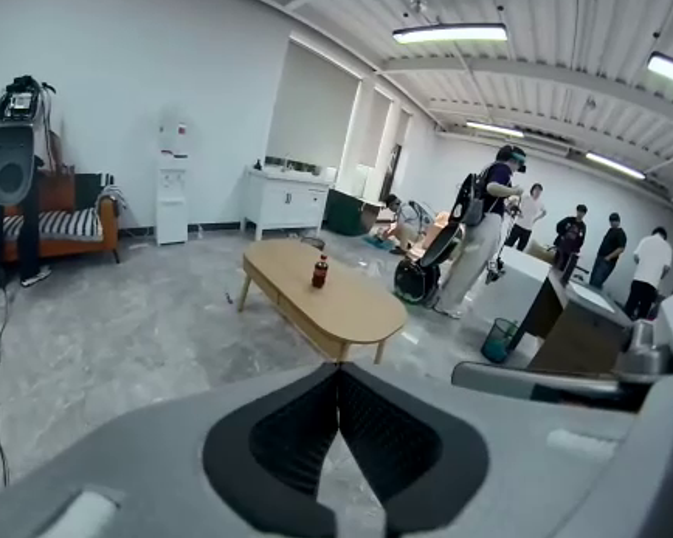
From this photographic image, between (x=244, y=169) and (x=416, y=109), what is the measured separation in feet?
13.61

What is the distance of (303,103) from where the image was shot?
9.148ft

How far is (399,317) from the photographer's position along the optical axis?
3.409ft

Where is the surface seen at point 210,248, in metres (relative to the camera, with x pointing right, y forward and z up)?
(-1.280, 2.206, 0.190)

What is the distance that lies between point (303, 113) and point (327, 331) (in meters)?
3.17

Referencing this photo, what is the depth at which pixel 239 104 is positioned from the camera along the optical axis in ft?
6.99

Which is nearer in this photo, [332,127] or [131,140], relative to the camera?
[131,140]

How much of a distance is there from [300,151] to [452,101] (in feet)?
11.39

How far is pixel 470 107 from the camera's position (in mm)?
3636

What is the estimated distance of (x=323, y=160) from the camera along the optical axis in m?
3.54

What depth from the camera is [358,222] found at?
3.56 m

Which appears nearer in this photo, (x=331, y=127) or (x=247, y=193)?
(x=247, y=193)

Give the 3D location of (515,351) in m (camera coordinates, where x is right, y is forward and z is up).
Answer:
(1.525, 1.683, -0.732)

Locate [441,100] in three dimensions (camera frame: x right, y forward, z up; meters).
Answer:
(2.225, 3.976, 3.546)

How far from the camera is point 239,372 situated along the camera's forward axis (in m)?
1.09

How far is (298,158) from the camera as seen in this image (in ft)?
10.51

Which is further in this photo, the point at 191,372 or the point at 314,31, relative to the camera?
the point at 314,31

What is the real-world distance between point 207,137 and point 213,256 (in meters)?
1.29

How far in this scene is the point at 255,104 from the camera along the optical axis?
7.392ft

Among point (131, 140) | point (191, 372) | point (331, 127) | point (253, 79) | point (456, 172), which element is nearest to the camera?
point (191, 372)

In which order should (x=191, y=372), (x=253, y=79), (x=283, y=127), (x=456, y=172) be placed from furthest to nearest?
(x=456, y=172) > (x=283, y=127) > (x=253, y=79) > (x=191, y=372)

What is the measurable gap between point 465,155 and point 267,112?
4.71m

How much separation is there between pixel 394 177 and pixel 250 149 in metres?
3.60
